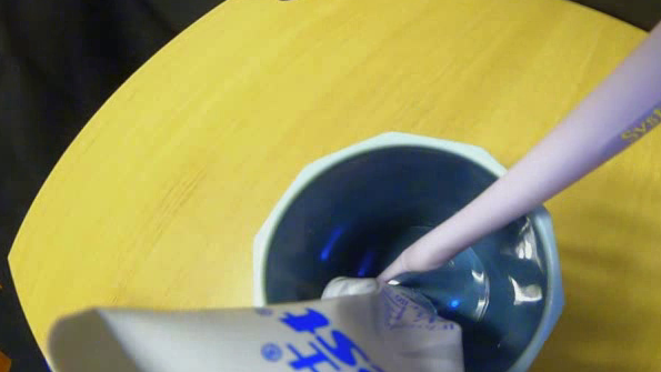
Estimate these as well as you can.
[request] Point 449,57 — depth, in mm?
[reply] 238
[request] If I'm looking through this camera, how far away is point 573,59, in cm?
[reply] 20.5
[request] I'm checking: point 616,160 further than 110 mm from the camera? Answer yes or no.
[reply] Yes
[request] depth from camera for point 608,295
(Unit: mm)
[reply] 129
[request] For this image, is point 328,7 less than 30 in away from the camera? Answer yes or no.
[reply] Yes
